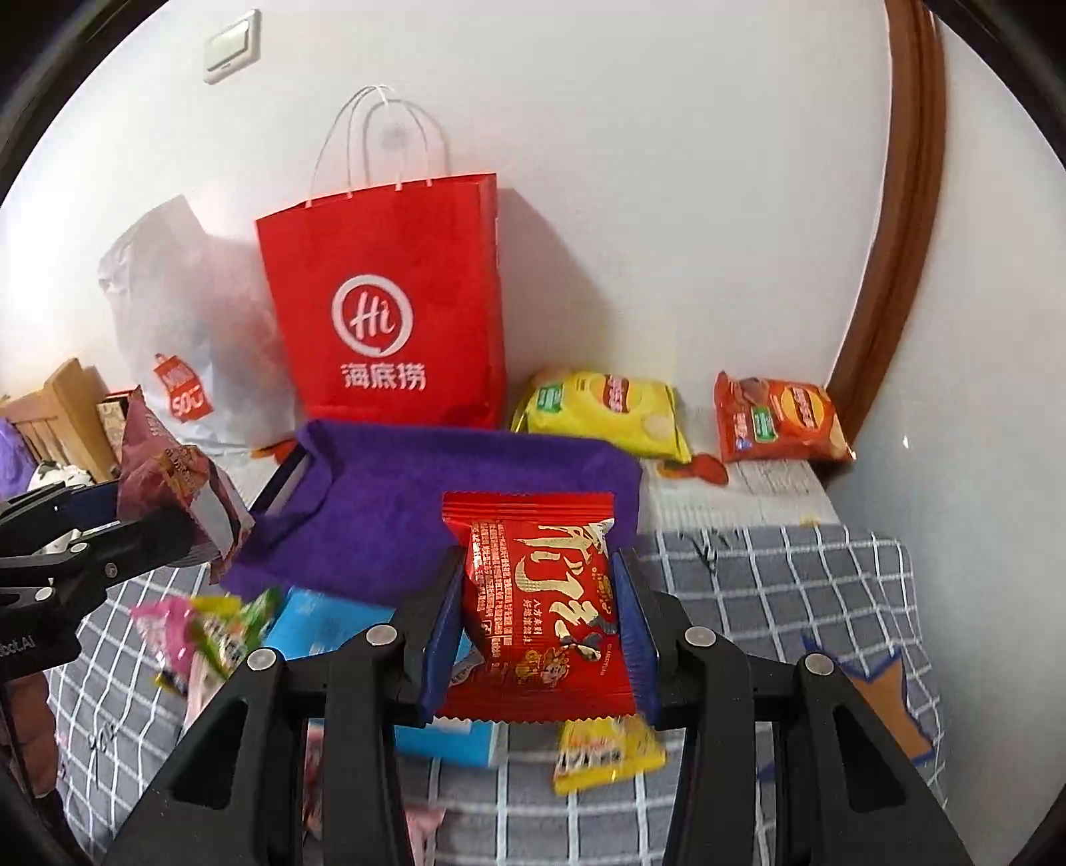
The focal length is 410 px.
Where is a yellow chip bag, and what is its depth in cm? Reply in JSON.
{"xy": [631, 413], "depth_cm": 43.1}
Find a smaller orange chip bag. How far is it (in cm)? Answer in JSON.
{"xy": [767, 419], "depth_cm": 42.7}
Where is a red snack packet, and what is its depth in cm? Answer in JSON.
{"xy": [538, 597], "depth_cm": 10.1}
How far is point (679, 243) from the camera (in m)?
0.385
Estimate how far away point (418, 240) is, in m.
0.293
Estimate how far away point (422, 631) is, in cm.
7.9
